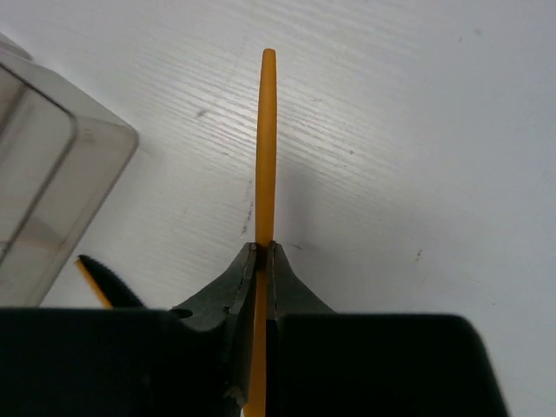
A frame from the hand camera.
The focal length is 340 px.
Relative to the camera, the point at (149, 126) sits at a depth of 208 mm.
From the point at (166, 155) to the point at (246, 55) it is 77 mm.
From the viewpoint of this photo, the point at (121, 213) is 216 mm away.
